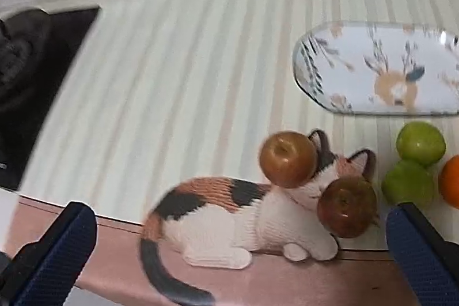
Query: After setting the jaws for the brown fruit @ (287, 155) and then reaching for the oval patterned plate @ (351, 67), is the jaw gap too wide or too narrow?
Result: too narrow
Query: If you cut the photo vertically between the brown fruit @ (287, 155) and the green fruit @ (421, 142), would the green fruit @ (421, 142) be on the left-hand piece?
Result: no
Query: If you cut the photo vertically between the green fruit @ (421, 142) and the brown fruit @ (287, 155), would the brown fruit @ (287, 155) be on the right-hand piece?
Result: no
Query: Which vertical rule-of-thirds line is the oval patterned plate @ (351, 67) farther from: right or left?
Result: left
